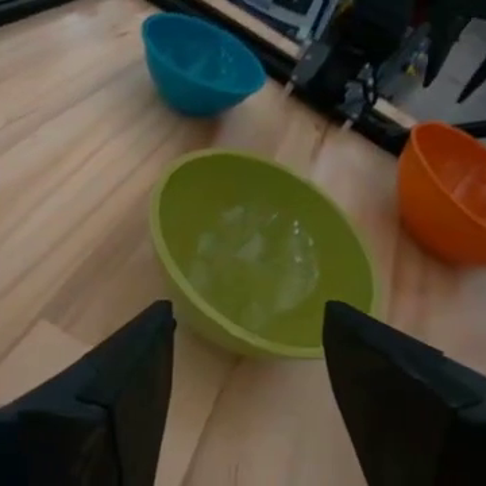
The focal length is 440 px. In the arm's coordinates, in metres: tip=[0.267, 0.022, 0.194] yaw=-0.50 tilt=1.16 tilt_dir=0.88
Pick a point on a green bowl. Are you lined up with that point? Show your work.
Green bowl: at (261, 257)
Where the gripper would land if lowered vertically: below the picture
Offset right in the picture ≈ 0.108 m
Offset up in the picture ≈ 0.205 m
Picture right, in the arm's axes = (cos(yaw), sin(yaw)) = (cos(-0.50), sin(-0.50)) = (0.878, -0.479)
Picture up, in the arm's axes = (-sin(yaw), cos(yaw)) = (0.479, 0.878)
Move = offset right × picture right + offset up × picture up = 0.108 × (0.878, -0.479) + 0.205 × (0.479, 0.878) = (0.193, 0.128) m
Goal = tip + move = (0.267, 0.022) + (0.193, 0.128) = (0.460, 0.150) m
Distance to move = √(0.193² + 0.128²) = 0.232 m
Lined up (within 0.02 m)? 0.232 ≥ 0.02, so no
